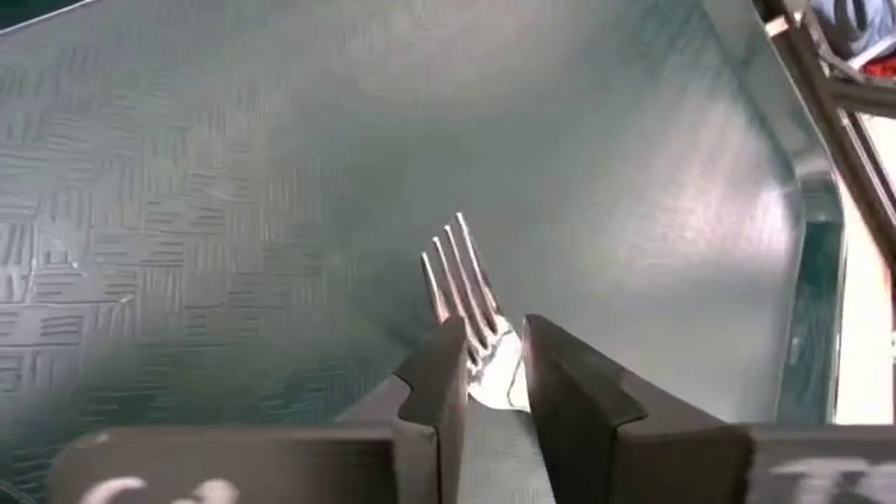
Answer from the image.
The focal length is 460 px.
Question: If the jaws kept going straight ahead, would they pass within 3.5 cm of the fork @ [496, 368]?
Answer: yes

Question: How far off is the fork from whoever took this picture? Use a full sentence.
Answer: The estimated depth of the fork from the camera is 13.8 cm.

